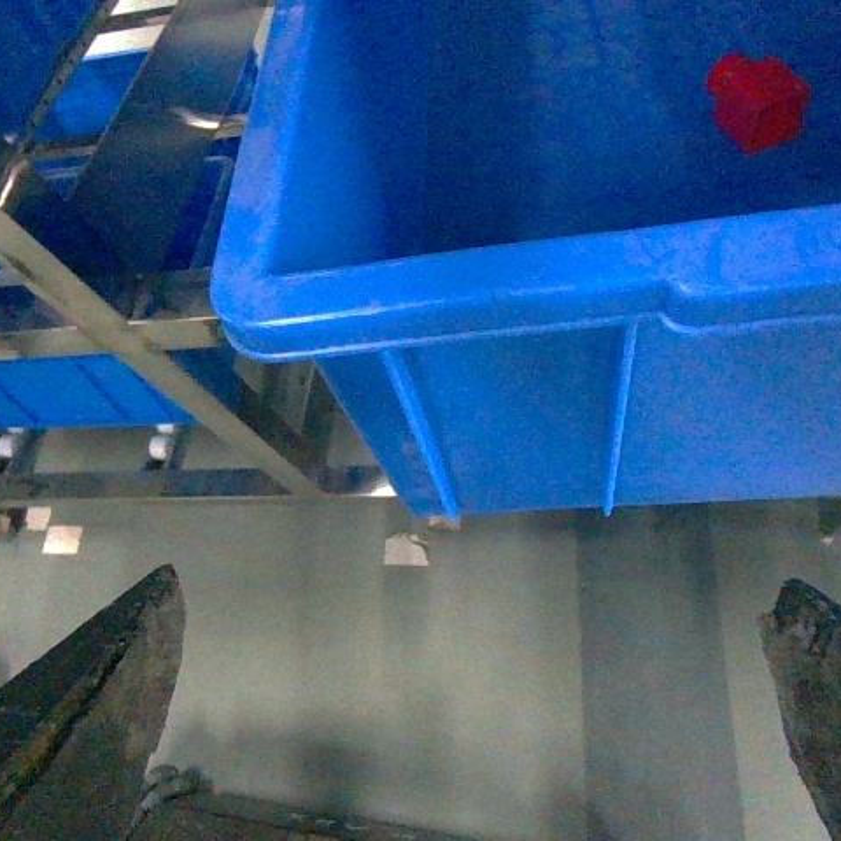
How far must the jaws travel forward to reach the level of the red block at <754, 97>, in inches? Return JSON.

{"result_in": 14.0}

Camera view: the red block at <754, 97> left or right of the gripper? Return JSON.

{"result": "right"}

